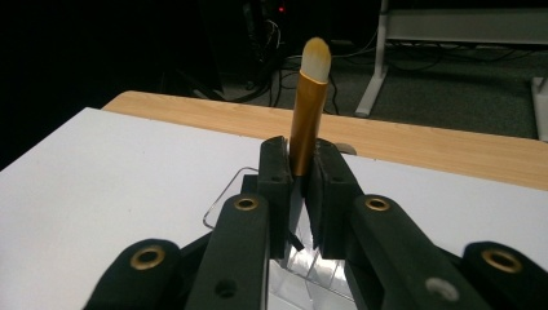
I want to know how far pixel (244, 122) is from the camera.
approx. 48.8 centimeters
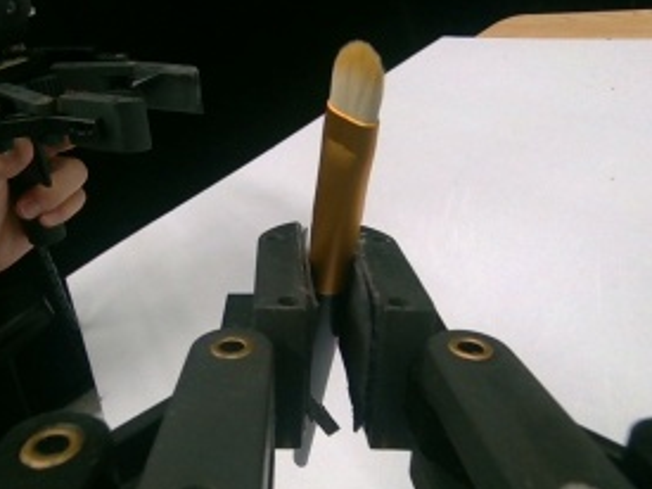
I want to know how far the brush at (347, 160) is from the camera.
approx. 8.5 centimeters
